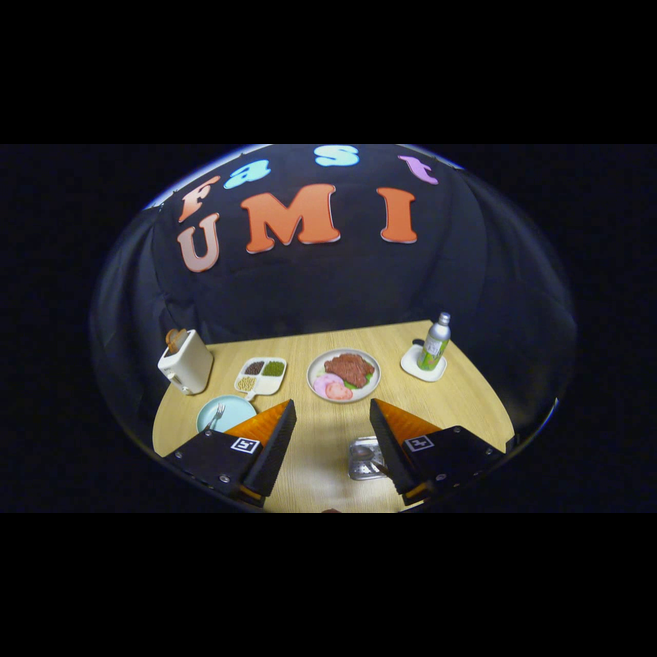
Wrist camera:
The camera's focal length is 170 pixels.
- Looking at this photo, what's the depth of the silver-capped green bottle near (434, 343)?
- About 37.7 cm from the camera.
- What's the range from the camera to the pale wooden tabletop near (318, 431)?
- About 32.5 cm.
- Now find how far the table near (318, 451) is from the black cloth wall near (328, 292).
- Just about 61.6 cm.
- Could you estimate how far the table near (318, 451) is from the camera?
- Roughly 27.5 cm.
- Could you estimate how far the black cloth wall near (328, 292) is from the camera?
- I'd estimate 65.8 cm.
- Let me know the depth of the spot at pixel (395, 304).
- Somewhere near 68.4 cm.
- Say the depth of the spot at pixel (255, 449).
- The camera is 6.1 cm from the spot at pixel (255, 449).
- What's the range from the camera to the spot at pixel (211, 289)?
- I'd say 62.9 cm.
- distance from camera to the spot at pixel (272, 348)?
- Around 64.9 cm.
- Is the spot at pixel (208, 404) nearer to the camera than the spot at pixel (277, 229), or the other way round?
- The spot at pixel (208, 404), I think.
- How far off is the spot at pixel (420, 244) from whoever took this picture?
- 50.2 cm or so.
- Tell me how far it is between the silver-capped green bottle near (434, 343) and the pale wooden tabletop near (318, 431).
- They're about 37.6 cm apart.
